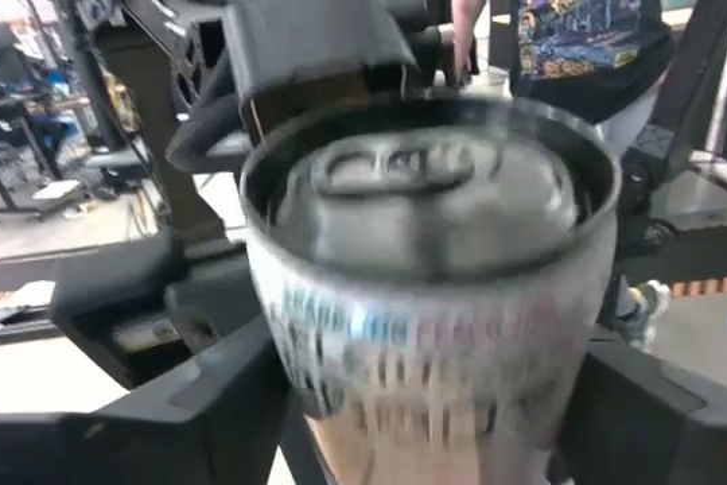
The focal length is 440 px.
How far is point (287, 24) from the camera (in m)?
0.111
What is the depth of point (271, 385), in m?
0.083
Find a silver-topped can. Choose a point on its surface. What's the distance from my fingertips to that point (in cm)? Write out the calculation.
Where the fingertips would meet: at (411, 322), depth ≈ 11.0 cm
Silver-topped can: at (428, 204), depth ≈ 6.8 cm
Ahead = object depth - fingertip depth = 6.8 - 11.0 = -4.2 cm
Right of the fingertips ≈ -0.1 cm
Down from the fingertips ≈ -2.6 cm
Straight-line distance = √(ahead² + right² + down²) = √((-4.2)² + (-0.1)² + (-2.6)²) = 4.9 cm
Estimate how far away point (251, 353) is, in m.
0.076
